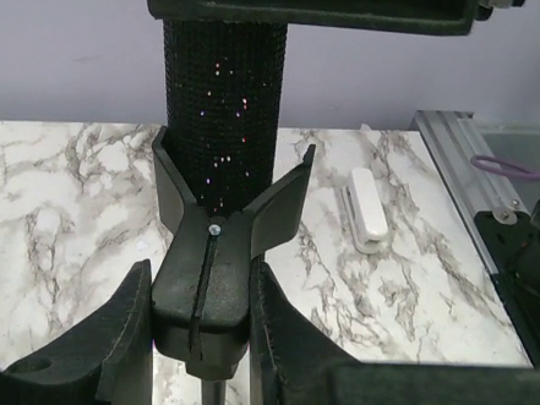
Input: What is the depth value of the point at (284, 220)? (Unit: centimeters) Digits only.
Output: 18.1
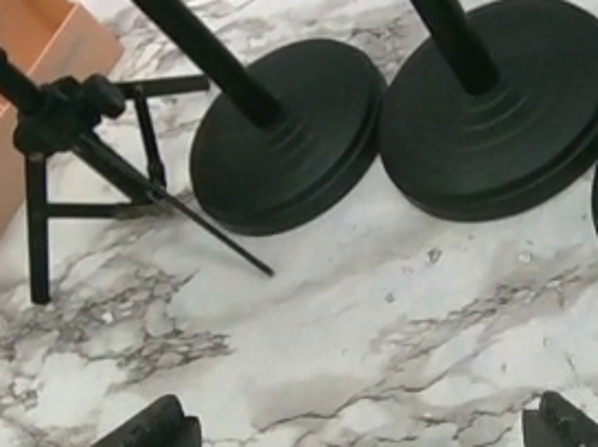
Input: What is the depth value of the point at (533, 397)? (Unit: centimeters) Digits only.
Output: 29.9
